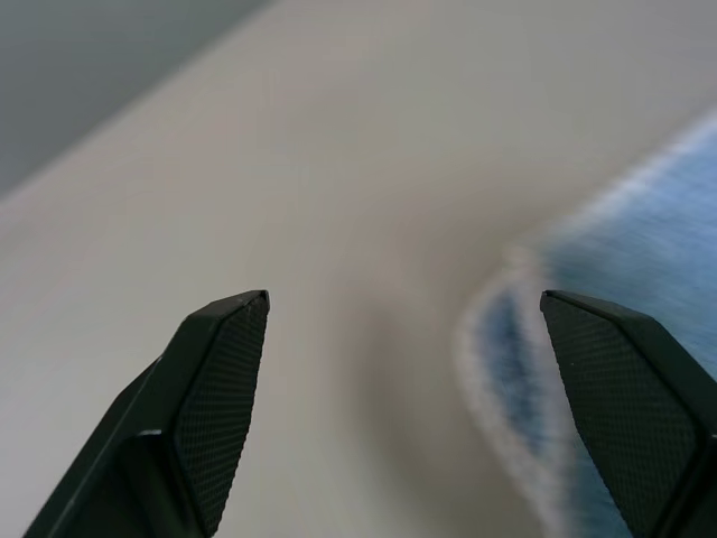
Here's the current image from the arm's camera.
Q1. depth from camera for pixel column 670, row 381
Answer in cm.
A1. 6.3 centimetres.

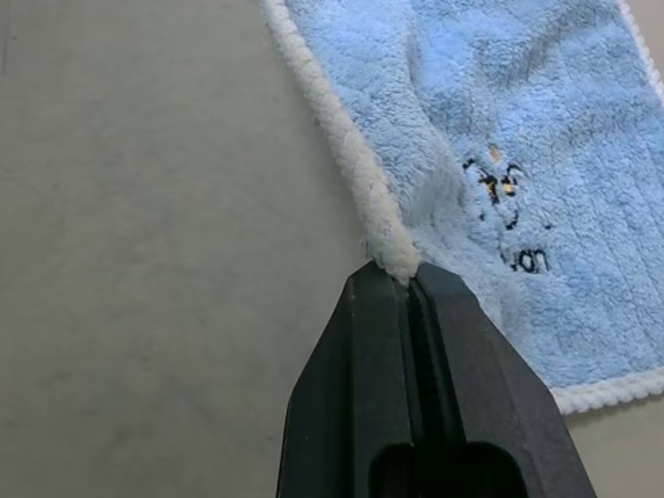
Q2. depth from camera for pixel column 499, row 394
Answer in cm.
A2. 6.3 centimetres.

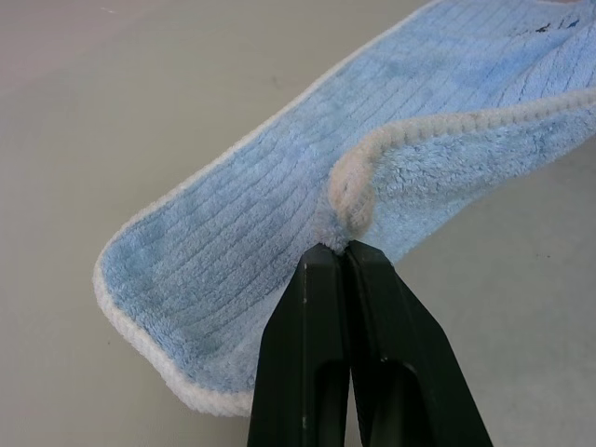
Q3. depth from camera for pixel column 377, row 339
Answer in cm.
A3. 6.2 centimetres.

